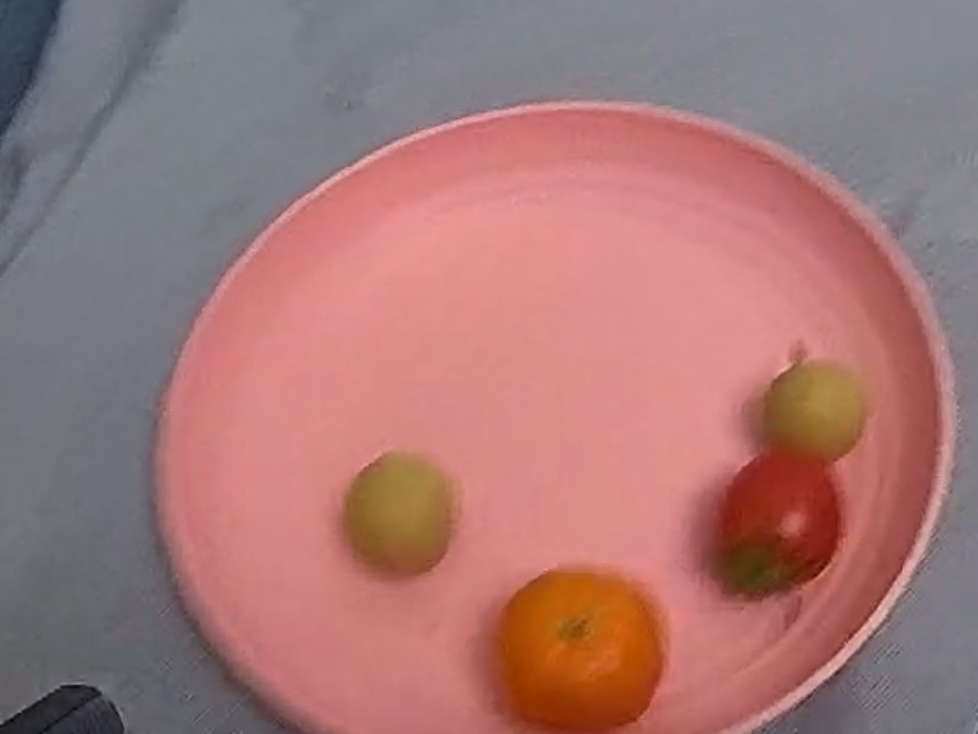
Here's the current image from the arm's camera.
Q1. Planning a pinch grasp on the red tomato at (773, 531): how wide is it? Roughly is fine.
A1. 3 centimeters

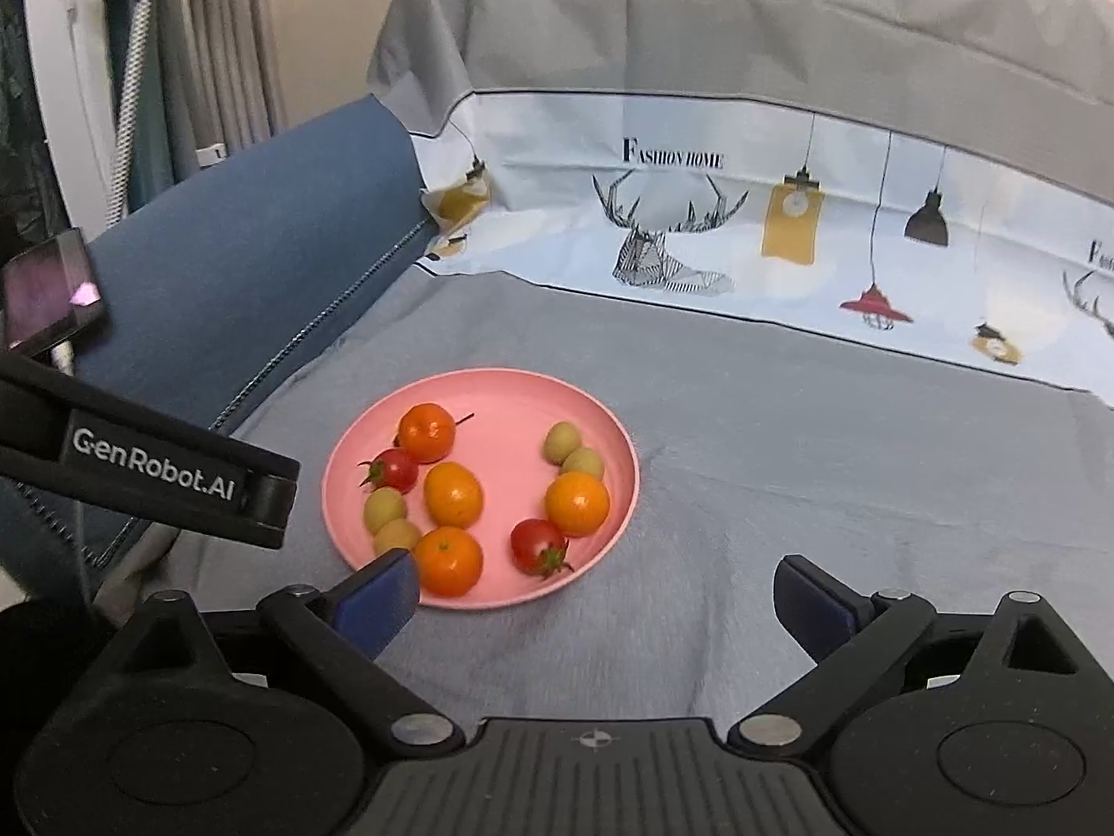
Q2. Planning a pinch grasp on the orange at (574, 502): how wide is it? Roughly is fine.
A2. 4 centimeters

